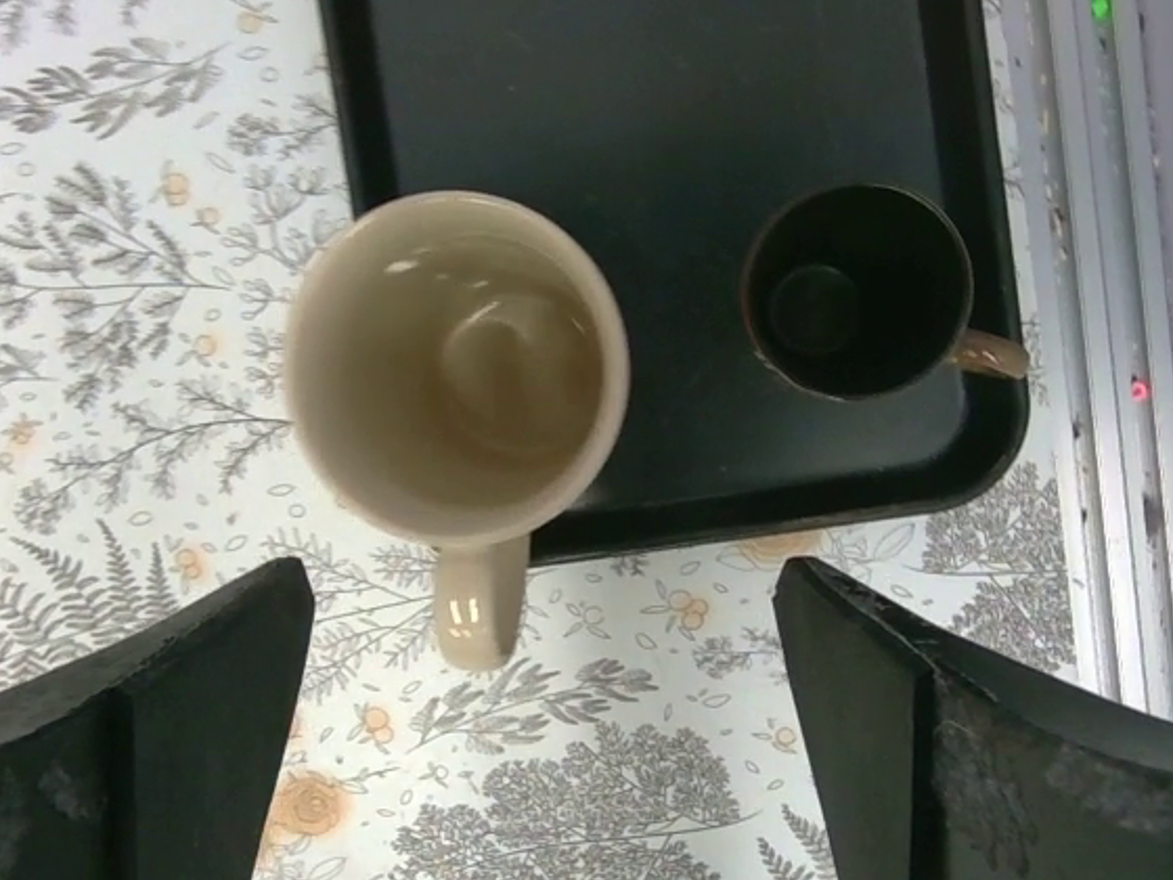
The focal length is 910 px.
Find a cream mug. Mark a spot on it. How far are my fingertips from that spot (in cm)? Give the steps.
Where the fingertips would meet: pixel (541, 574), depth ≈ 14.9 cm
Cream mug: pixel (455, 336), depth ≈ 36.8 cm
Ahead = object depth - fingertip depth = 36.8 - 14.9 = 21.9 cm
Right of the fingertips ≈ -3.6 cm
Down from the fingertips ≈ -7.0 cm
Total distance = sqrt(ahead^2 + right^2 + down^2) = sqrt(21.9^2 + (-3.6)^2 + (-7.0)^2) = 23.3 cm
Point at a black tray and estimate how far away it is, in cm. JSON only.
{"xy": [646, 91], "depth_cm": 35.9}
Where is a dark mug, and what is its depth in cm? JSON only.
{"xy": [855, 275], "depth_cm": 34.2}
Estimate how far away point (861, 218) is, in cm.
29.5
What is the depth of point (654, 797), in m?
0.39
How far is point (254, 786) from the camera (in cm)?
12.3
